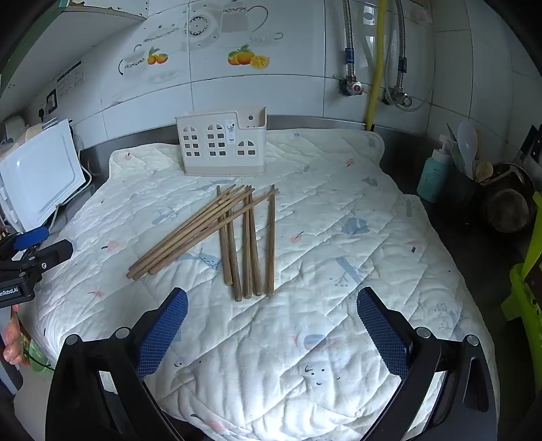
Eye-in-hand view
I want to know how far the spot at (277, 323) is from the camera.
=> Approximately 18 centimetres.
How far is the spot at (289, 272) beyond the spot at (347, 357) as seen from the camera?
=> About 8 centimetres.
Camera distance of the spot at (185, 134)?
=> Looks like 39 centimetres.
I'd like to know the distance between the spot at (194, 157) and the spot at (185, 134).
=> It comes to 6 centimetres.
